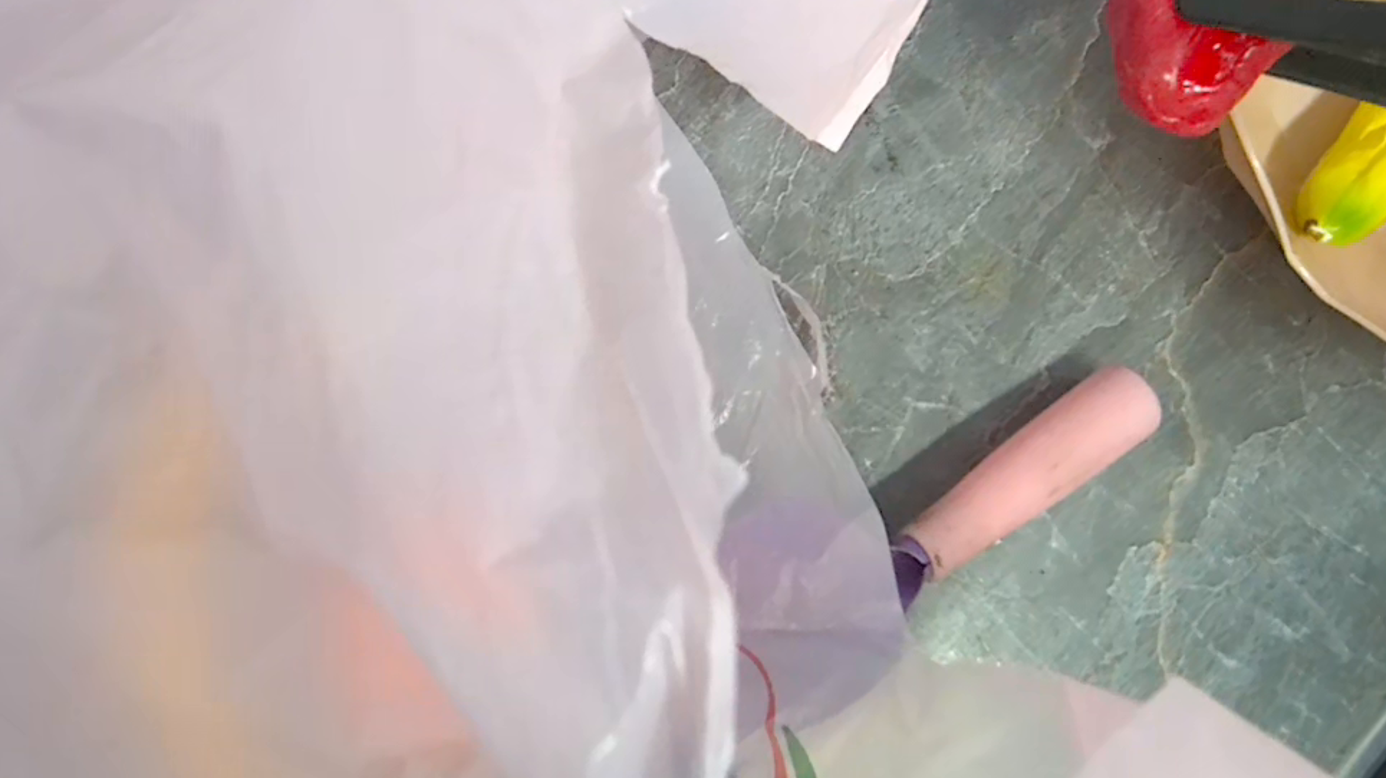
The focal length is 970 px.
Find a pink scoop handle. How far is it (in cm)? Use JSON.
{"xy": [1109, 411], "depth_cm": 31.6}
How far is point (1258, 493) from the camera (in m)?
0.345
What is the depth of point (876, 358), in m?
0.329
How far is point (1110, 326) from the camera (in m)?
0.349
